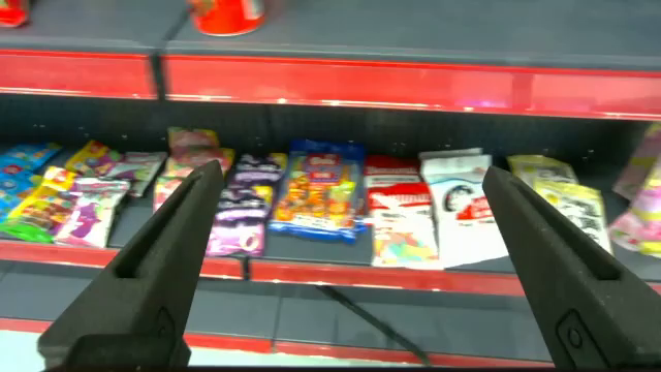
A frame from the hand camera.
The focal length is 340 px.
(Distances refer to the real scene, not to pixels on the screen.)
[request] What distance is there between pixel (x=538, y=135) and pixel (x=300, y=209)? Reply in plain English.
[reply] About 54 centimetres apart.
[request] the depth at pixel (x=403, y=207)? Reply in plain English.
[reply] Roughly 64 centimetres.
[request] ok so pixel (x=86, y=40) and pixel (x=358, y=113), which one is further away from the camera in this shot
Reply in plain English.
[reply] That would be pixel (x=358, y=113).
